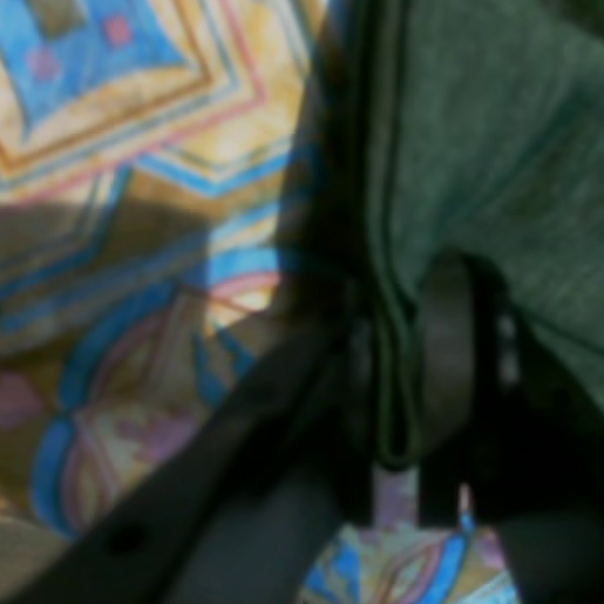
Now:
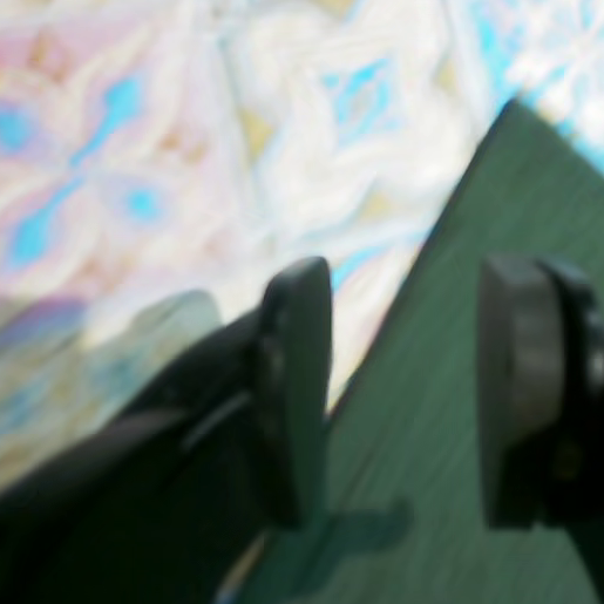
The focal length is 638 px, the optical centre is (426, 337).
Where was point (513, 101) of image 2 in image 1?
out of view
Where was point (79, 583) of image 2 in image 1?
on the gripper
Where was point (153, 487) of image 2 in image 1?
on the gripper
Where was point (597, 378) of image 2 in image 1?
on the gripper
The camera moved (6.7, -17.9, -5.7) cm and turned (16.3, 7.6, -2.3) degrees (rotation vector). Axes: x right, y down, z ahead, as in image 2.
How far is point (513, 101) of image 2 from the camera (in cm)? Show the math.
Same point in image 1: out of view, so can't triangulate
Depth ≈ 23.2 cm
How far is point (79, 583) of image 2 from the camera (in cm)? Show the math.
Same point in image 1: it moves with the camera, so can't triangulate
Depth ≈ 6.0 cm
